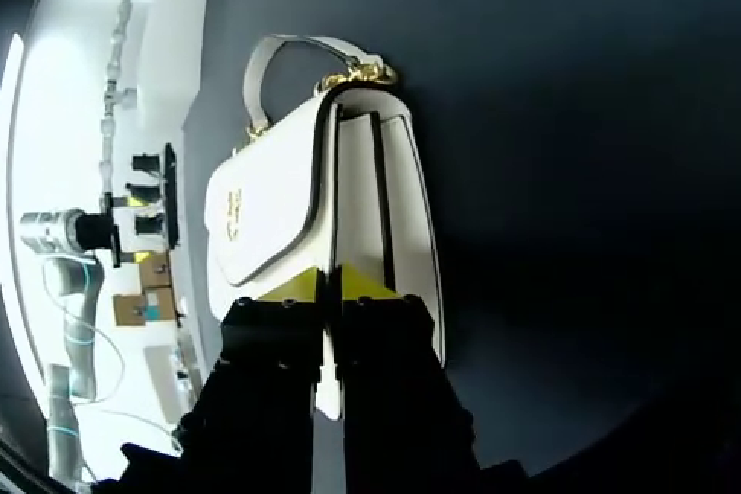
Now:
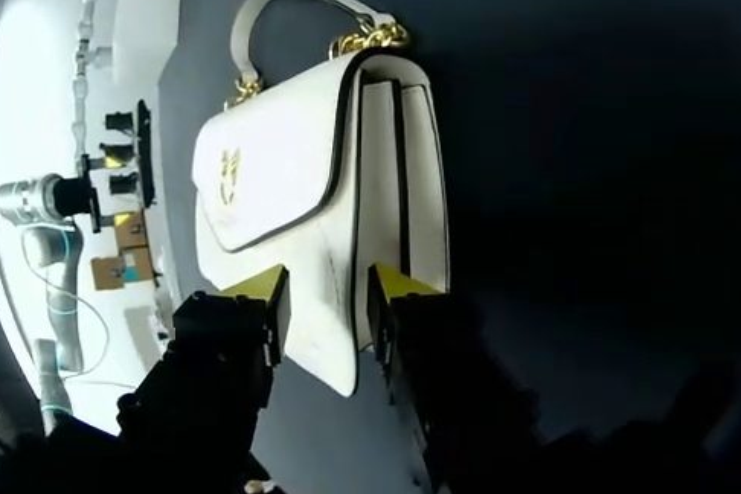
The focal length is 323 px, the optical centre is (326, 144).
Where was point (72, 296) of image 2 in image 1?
[90, 327]
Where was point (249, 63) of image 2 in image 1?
[260, 109]
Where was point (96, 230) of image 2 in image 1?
[117, 265]
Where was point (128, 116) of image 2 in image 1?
[155, 158]
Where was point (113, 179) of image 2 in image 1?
[139, 219]
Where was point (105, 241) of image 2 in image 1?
[128, 278]
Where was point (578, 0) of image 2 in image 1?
[554, 23]
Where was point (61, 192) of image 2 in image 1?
[83, 226]
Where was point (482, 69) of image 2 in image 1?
[465, 104]
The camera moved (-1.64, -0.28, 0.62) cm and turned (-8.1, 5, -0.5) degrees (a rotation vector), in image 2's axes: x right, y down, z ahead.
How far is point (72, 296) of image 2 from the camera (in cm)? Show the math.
Match in image 1: (90, 327)
Lens distortion: too large to triangulate
Depth ~ 55.2 cm
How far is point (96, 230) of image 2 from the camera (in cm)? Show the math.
Match in image 1: (117, 265)
Lens distortion: too large to triangulate
Depth ~ 46.6 cm
